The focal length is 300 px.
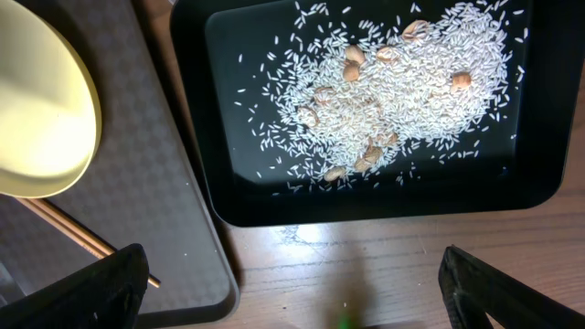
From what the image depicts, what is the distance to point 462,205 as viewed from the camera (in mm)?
243

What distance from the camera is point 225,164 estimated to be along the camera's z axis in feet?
0.90

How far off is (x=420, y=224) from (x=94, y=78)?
13.16 inches

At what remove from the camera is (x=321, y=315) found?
0.34m

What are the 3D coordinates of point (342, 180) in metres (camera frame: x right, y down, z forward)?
(0.049, 0.016, 0.275)

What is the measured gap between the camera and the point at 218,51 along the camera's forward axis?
0.25 metres

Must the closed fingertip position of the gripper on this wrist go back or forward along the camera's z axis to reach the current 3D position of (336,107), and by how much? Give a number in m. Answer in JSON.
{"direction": "forward", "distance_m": 0.154}

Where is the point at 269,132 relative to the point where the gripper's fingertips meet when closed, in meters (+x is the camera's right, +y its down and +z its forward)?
(-0.018, -0.063, 0.173)

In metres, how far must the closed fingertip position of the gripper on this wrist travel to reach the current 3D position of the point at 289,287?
0.26

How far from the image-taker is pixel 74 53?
251 millimetres

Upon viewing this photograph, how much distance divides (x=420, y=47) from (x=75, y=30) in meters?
0.29

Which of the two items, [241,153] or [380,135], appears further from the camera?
[241,153]

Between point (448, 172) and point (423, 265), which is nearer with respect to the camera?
point (448, 172)

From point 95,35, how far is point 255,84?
145 millimetres

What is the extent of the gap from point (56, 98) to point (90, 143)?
0.05 m

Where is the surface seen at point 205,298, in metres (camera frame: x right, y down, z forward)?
(-0.098, 0.158, 0.344)

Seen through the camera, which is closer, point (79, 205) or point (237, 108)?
point (237, 108)

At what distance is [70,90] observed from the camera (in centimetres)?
27.3

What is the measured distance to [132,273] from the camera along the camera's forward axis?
87mm

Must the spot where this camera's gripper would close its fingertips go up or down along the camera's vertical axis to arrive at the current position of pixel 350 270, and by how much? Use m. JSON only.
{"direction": "down", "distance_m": 0.079}

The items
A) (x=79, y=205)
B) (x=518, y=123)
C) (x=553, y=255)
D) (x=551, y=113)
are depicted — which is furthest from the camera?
(x=79, y=205)

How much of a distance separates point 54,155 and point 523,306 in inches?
14.77

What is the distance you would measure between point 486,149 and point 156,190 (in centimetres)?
31.1

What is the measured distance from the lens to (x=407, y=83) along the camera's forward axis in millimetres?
237

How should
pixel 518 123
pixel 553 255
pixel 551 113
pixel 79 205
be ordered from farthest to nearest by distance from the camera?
pixel 79 205, pixel 553 255, pixel 518 123, pixel 551 113

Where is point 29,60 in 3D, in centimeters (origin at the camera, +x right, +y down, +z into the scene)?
(-23.6, -9.3, 26.6)

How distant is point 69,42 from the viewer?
10.16 inches
